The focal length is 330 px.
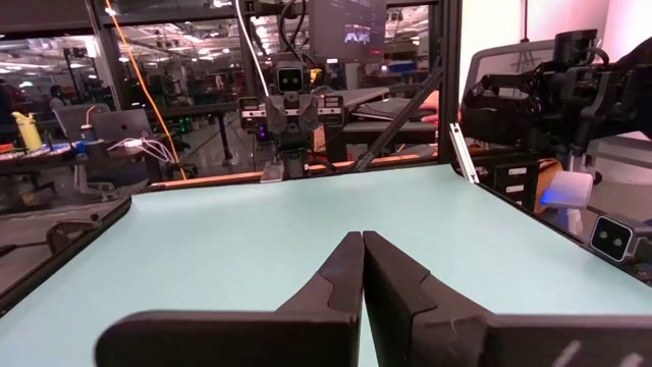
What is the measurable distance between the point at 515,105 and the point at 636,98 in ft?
0.92

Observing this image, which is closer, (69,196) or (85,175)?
(85,175)

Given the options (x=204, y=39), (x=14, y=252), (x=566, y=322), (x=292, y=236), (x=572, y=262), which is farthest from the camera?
(x=204, y=39)

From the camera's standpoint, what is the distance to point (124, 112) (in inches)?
91.07

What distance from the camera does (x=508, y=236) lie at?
18.90 inches

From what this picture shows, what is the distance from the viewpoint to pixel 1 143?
2.32m

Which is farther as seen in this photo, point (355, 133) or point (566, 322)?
point (355, 133)

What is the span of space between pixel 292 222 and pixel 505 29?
262.2 centimetres

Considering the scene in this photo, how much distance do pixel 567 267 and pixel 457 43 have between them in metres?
0.53

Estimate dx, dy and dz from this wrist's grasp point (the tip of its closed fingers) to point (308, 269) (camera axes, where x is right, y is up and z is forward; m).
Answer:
(-0.038, -0.091, 0.330)

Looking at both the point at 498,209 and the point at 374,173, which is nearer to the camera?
the point at 498,209

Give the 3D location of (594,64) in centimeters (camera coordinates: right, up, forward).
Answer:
(54.6, 25.1, 67.1)

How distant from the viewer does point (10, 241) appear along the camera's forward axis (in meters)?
2.76

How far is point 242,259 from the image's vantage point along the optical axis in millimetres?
475

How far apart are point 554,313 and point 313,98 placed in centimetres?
44.7

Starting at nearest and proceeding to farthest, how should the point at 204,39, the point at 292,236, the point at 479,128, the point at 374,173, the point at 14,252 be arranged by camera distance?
the point at 292,236 < the point at 374,173 < the point at 479,128 < the point at 14,252 < the point at 204,39

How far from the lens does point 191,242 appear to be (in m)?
0.54

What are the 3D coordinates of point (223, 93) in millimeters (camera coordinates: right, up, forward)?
(-1129, 1001, 3527)

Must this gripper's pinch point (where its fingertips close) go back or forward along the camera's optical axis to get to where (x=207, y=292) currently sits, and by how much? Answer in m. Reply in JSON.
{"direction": "forward", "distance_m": 0.299}

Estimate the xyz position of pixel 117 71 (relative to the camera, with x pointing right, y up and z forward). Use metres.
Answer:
(-1.926, 1.046, 2.978)

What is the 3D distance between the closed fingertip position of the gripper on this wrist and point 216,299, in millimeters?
339

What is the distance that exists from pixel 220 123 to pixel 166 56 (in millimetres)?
831

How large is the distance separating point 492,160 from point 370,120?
493mm

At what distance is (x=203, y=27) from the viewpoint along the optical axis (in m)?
3.32

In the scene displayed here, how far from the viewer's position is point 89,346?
1.103 feet

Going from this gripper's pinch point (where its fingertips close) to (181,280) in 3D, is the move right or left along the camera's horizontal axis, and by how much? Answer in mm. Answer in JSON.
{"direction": "left", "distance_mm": 206}

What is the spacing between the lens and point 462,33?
77.4cm
